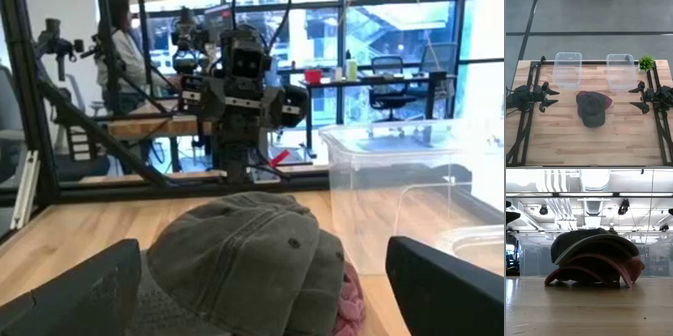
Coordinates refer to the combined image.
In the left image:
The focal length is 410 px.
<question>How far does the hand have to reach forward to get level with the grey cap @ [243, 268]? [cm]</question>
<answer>14</answer>
